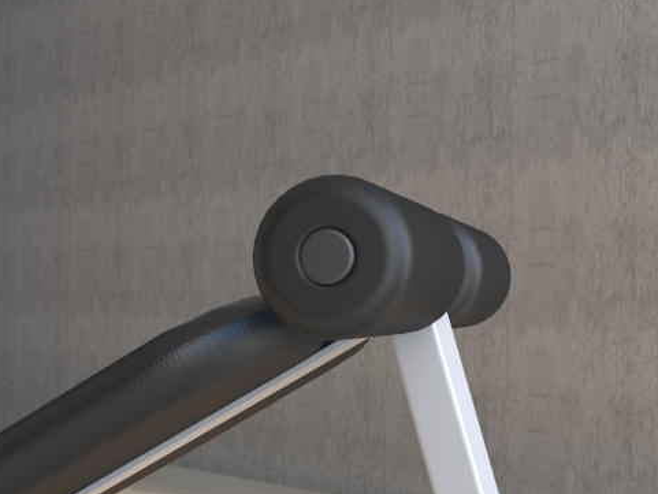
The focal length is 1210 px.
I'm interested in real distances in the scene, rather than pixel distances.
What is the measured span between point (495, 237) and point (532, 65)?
53cm

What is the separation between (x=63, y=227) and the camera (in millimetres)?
5633

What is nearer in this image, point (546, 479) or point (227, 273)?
point (546, 479)

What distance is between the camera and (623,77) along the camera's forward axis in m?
3.57

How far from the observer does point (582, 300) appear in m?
3.63

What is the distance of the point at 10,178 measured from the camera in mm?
6004

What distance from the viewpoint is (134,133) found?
5246 millimetres

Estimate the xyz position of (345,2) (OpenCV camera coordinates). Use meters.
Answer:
(0.05, -0.86, 4.37)

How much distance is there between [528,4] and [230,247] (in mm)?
1544

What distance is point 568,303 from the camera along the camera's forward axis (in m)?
3.66

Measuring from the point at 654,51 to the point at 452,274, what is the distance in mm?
2965

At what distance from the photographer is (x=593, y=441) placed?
11.7ft

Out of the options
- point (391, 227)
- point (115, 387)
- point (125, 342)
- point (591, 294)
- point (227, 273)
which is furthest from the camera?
point (125, 342)

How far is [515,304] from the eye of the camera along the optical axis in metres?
3.79

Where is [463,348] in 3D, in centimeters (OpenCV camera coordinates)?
(42, 32, 392)

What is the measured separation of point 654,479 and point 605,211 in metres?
0.77

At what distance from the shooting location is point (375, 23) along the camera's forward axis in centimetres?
426

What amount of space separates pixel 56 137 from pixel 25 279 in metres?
0.73

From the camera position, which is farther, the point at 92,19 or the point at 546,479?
the point at 92,19

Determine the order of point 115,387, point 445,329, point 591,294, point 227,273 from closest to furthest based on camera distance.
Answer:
point 115,387, point 445,329, point 591,294, point 227,273

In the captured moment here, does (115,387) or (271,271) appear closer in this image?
(271,271)

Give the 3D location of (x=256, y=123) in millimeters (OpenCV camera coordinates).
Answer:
(-280, -470, 4679)

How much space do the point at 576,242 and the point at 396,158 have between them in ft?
2.52
